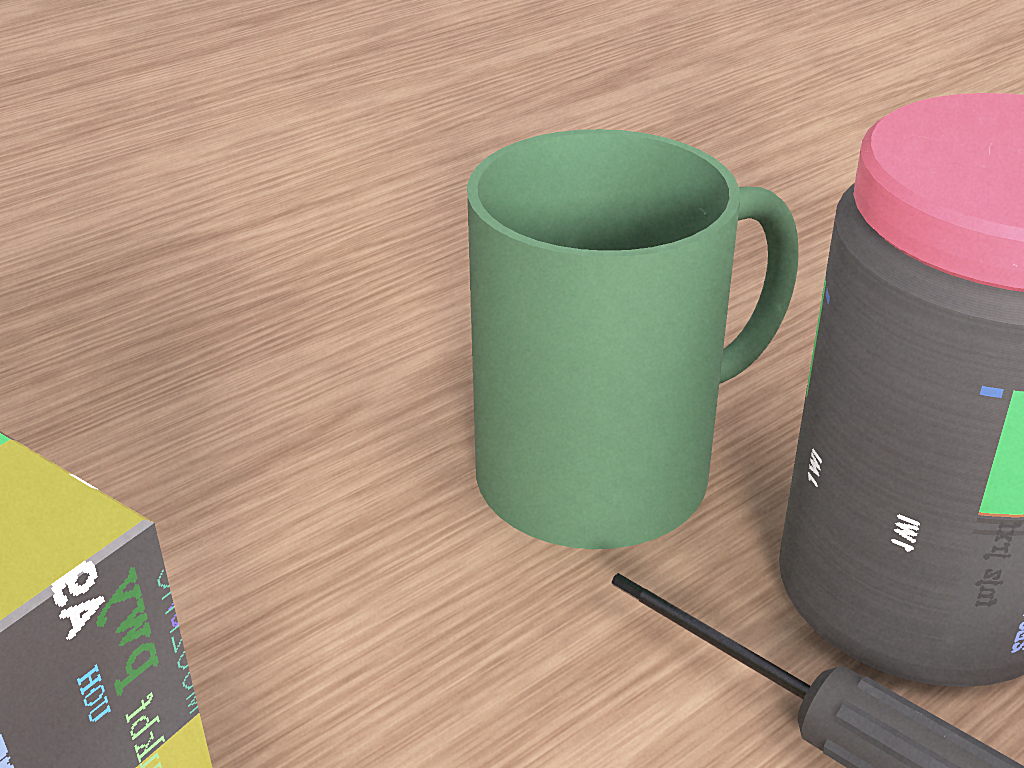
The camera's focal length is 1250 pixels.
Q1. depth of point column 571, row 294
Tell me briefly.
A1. The camera is 0.333 m from point column 571, row 294.

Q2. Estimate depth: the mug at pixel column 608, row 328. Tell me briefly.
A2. Its depth is about 0.337 m.

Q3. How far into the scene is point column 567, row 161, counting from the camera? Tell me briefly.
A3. 0.388 m.

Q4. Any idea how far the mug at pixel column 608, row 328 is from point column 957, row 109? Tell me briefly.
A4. Roughly 0.103 m.

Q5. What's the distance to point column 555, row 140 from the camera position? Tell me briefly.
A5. Roughly 0.383 m.

